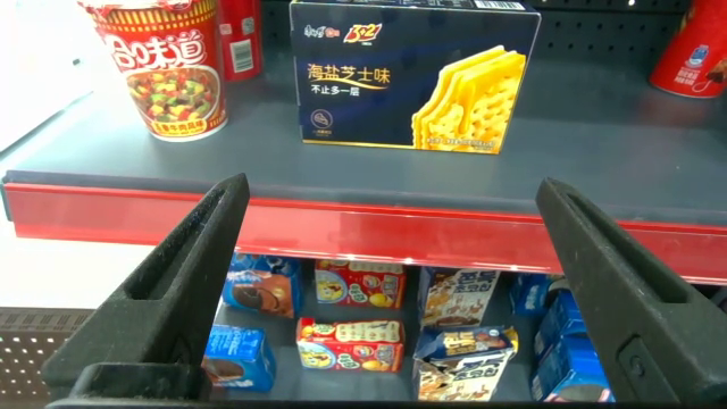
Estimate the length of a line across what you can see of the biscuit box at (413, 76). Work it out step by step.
Real size ≈ 15.0 cm
Edge pixels: (297, 76), (523, 76)
Size in pixels = 523 − 297 = 226 px
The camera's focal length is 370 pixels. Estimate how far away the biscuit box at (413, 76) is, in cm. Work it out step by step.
Distance = focal length × real size ÷ size in pixels = 370 × 15.0 ÷ 226 = 24.6 cm
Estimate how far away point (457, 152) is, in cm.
27.6
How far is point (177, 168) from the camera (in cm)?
26.0
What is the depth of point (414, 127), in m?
0.269
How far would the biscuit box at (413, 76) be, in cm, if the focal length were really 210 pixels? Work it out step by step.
Distance = focal length × real size ÷ size in pixels = 210 × 15.0 ÷ 226 = 13.9 cm
